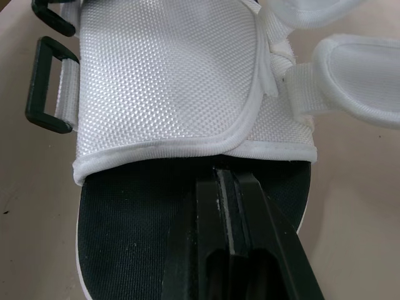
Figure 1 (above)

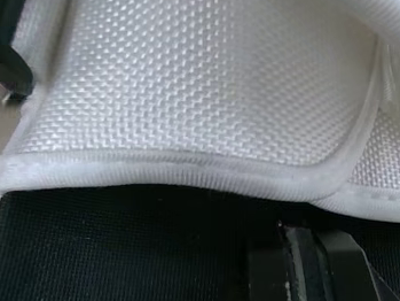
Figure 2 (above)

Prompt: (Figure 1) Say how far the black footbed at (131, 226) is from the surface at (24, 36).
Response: 0.185m.

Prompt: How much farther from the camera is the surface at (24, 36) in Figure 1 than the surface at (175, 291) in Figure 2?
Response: 0.097m.

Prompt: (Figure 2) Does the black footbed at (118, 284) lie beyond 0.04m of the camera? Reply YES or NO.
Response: YES.

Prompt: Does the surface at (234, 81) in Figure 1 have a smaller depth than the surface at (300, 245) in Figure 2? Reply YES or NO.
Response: NO.

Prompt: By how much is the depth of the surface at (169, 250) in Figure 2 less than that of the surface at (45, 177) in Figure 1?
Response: 0.033m.

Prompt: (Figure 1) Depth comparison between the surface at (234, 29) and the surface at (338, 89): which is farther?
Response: The surface at (234, 29).

